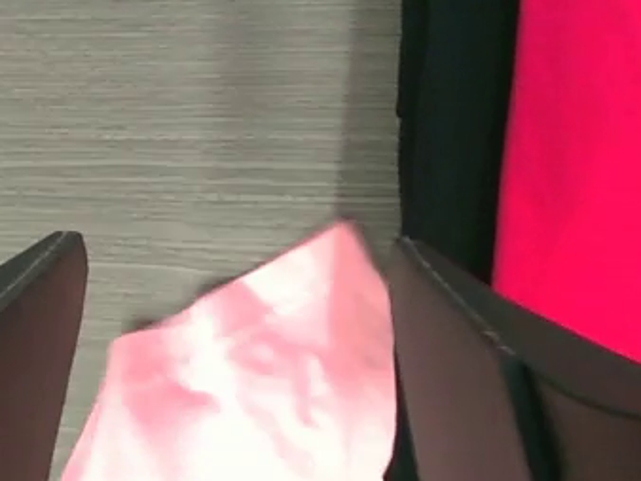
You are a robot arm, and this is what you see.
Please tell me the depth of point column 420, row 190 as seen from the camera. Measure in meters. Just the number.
0.259
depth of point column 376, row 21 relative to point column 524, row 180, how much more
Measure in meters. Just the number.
0.087
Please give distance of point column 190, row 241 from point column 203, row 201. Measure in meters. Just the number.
0.018
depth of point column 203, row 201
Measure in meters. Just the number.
0.317
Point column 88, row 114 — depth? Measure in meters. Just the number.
0.313
